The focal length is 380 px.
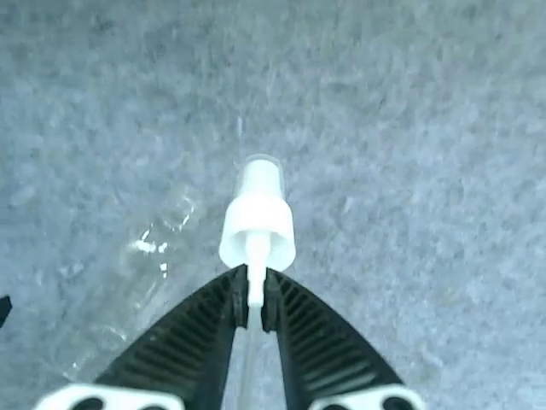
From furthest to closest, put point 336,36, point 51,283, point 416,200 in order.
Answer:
point 51,283 > point 416,200 > point 336,36

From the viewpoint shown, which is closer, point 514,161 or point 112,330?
point 514,161

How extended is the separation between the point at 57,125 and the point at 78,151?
15 millimetres

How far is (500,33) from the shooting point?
16.9 cm

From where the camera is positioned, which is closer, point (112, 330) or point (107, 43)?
point (107, 43)

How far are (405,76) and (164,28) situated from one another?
11.0 centimetres

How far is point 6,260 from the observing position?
0.210 m

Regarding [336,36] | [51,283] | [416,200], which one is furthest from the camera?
[51,283]

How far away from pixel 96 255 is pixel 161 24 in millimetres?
122

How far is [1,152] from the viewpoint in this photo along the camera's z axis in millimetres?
190

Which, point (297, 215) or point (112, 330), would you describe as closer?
point (297, 215)

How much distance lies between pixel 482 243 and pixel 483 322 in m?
0.049

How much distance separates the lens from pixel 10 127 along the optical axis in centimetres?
18.6

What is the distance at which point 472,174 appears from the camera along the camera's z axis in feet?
0.619

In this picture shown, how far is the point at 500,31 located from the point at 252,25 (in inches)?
4.29

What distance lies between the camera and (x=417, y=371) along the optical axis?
22.8cm

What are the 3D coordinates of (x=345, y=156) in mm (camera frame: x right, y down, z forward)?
(31, -24, 187)

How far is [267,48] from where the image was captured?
0.173m

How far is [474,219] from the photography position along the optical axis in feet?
0.643

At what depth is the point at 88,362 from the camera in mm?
233

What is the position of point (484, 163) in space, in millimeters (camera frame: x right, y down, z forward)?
(97, -20, 187)

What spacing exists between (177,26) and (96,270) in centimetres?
13.3

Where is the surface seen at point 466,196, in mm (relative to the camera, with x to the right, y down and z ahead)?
(91, -4, 192)
